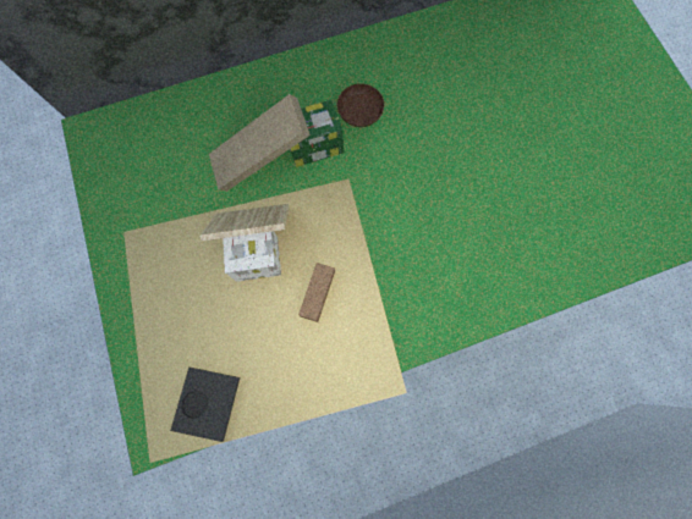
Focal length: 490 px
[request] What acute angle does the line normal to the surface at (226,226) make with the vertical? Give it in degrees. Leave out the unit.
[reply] 54
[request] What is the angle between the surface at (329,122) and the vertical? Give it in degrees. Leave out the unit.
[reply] 90
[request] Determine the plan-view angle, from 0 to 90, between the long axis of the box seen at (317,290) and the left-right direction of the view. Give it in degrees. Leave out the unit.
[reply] 72
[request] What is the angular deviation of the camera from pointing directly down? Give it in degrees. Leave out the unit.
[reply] 14
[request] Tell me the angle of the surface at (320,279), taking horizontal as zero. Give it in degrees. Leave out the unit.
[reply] 0
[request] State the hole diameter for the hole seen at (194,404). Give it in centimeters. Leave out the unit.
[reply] 4
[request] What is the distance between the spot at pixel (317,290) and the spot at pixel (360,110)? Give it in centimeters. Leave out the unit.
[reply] 35
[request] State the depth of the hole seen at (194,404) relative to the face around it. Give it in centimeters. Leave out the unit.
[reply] 1
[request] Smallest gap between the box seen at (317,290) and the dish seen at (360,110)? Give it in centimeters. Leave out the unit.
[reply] 26
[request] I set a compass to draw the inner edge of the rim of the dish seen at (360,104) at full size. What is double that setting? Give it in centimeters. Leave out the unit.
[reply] 8
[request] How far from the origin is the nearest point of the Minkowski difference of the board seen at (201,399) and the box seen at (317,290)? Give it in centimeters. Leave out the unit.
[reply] 13
